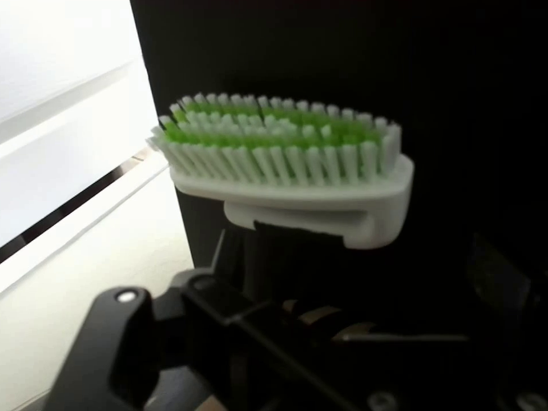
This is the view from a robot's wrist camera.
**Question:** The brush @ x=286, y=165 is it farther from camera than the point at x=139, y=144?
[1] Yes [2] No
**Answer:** [2]

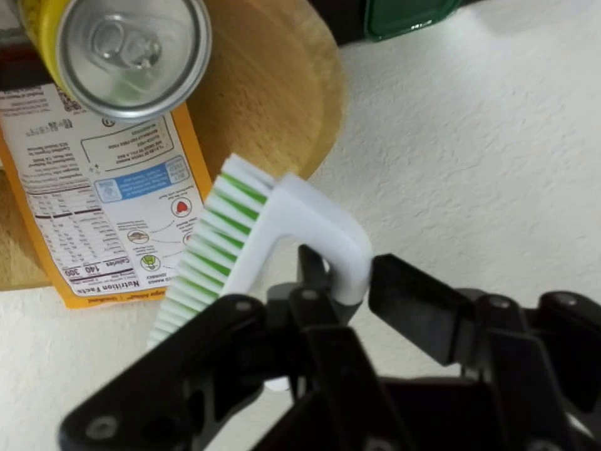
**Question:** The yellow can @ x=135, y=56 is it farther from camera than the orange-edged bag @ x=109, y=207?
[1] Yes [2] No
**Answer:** [2]

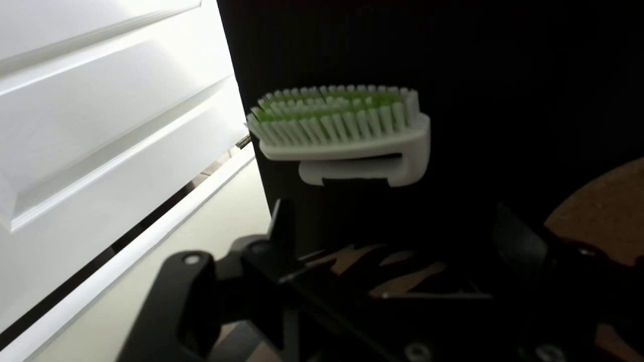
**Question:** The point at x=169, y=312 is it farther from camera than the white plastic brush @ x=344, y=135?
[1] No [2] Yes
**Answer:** [1]

